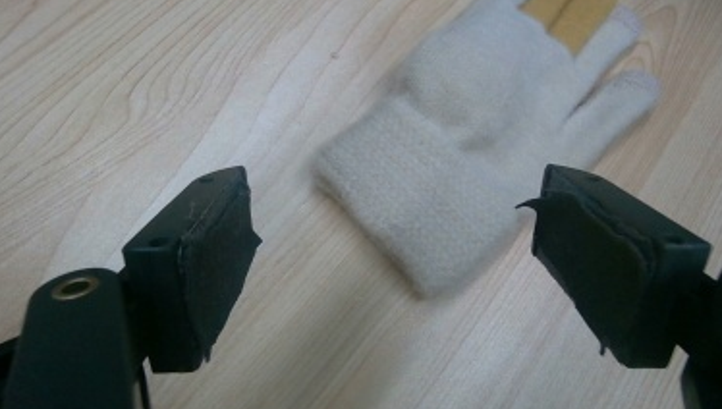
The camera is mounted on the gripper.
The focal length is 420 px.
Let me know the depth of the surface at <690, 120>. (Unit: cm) 21.3
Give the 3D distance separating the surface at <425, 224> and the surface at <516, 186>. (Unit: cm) 5.0
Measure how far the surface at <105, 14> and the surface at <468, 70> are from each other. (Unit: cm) 17.1
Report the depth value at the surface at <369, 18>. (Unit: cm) 21.2
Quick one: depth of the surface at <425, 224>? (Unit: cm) 16.9
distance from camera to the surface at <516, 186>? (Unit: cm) 18.7
